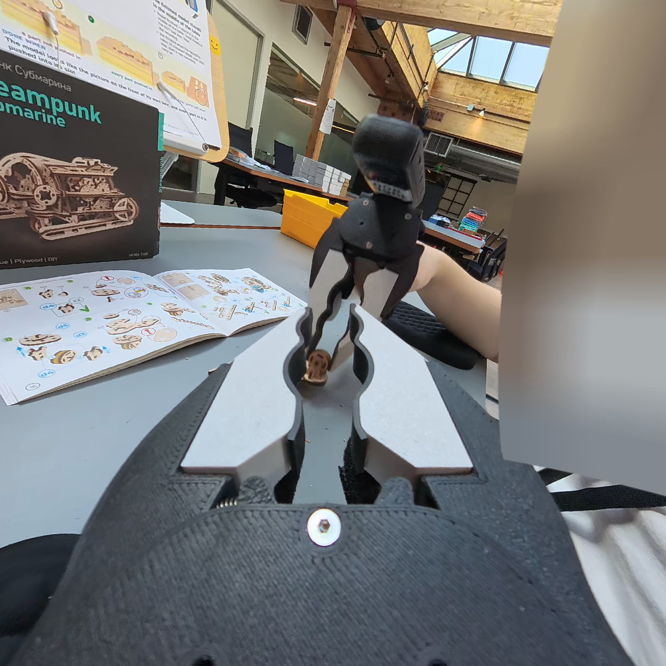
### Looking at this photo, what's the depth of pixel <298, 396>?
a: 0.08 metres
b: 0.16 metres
a

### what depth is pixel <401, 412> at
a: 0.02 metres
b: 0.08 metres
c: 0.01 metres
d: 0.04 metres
b

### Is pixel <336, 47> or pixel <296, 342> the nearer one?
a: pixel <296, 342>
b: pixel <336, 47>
a

